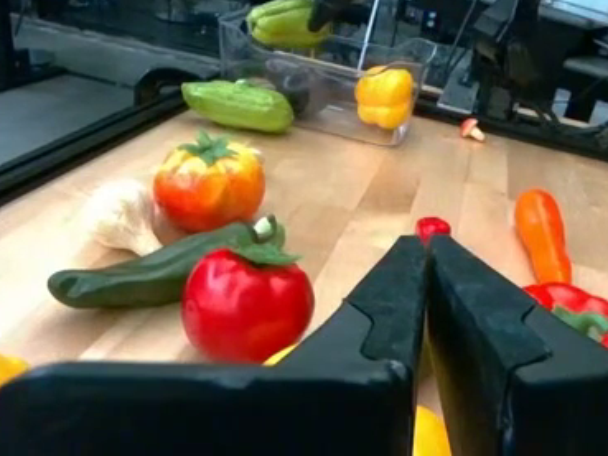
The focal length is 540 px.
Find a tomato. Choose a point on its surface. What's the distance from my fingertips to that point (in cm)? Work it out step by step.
Where the fingertips would meet: at (425, 258), depth: about 11.0 cm
Tomato: at (247, 303), depth: about 27.9 cm
Forward = object depth - fingertip depth = 27.9 - 11.0 = 16.9 cm
Right of the fingertips: about -7.7 cm
Down from the fingertips: about 5.3 cm
Straight-line distance = sqrt(forward^2 + right^2 + down^2) = sqrt(16.9^2 + (-7.7)^2 + 5.3^2) = 19.3 cm
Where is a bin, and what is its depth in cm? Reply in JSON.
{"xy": [322, 71], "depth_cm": 62.0}
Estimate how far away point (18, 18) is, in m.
3.469
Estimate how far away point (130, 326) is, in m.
0.315
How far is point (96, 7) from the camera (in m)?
3.586
